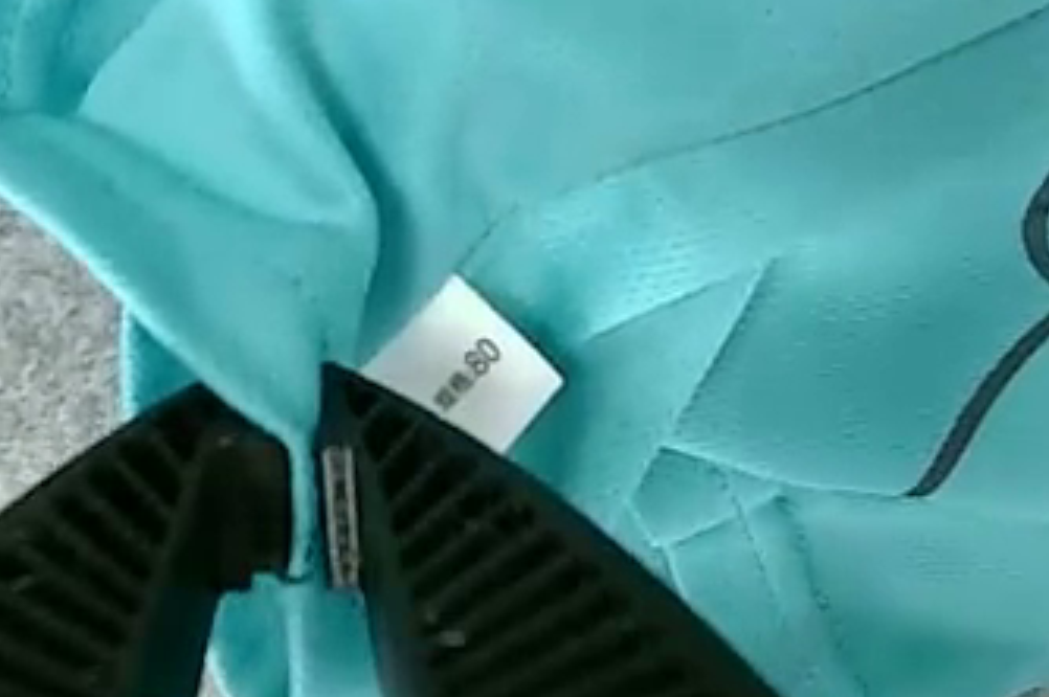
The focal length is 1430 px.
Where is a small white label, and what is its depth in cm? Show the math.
Pixel: (463, 365)
Opposite edges: (409, 323), (524, 430)
Apparent size = √((524 − 409)² + (430 − 323)²) = 157 px
True size ≈ 1.8 cm
Distance from the camera = focal length × true size / apparent size = 1430 × 1.8 / 157 = 16.4 cm
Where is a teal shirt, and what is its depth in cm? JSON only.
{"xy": [887, 73], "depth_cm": 14.9}
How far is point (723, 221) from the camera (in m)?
0.15
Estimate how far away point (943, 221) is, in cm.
15.6
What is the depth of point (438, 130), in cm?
14.8
